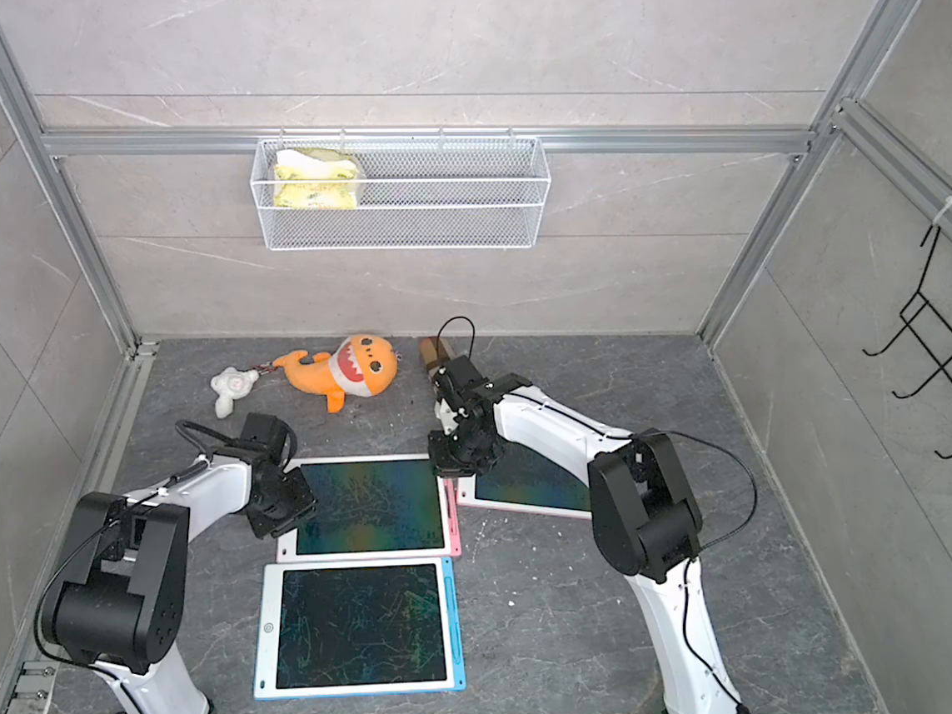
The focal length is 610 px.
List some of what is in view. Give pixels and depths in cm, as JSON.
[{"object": "white small plush toy", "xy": [230, 386], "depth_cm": 110.0}, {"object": "blue framed writing tablet", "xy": [333, 628], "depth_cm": 86.0}, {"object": "orange shark plush toy", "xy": [360, 365], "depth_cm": 106.9}]
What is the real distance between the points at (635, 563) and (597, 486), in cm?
8.3
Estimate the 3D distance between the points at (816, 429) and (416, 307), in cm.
71.7
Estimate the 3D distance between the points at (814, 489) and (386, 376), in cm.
72.7
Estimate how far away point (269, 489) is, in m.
0.734
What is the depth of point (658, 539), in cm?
60.2
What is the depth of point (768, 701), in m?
0.805
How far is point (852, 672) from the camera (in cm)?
83.1
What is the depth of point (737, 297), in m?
1.160
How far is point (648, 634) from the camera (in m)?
0.665
